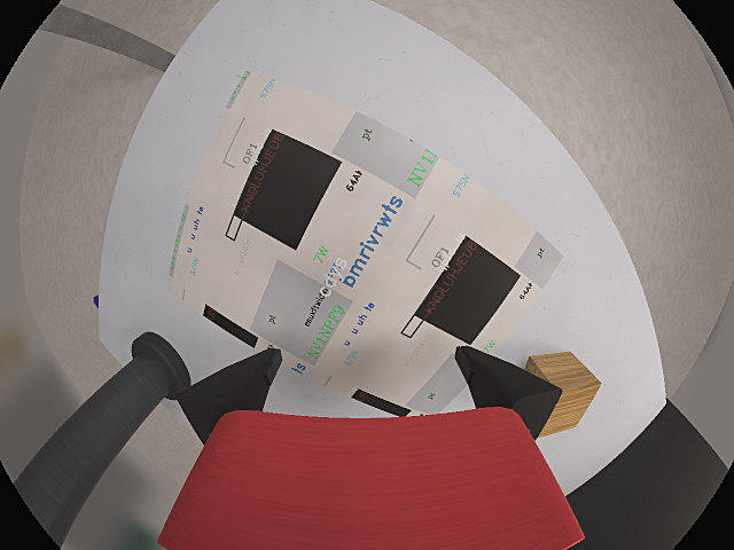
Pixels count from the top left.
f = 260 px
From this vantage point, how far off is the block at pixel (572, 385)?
approx. 15.1 cm
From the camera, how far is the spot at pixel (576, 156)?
approx. 81.4 cm
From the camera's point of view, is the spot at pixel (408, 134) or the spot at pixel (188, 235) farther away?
the spot at pixel (188, 235)
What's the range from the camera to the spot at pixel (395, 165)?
approx. 16.0 cm
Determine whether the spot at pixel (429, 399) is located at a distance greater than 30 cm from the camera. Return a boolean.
false
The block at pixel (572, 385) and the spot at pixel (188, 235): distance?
approx. 35.0 cm
